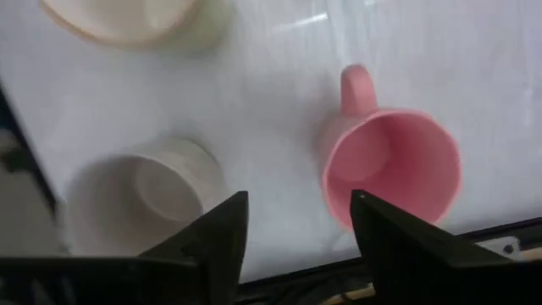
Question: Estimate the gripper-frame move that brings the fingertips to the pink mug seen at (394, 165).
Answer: right by 10.1 cm; down by 4.2 cm; forward by 13.5 cm

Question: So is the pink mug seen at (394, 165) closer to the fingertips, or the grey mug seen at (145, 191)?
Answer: pink mug

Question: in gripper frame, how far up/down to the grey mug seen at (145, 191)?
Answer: down by 7.9 cm

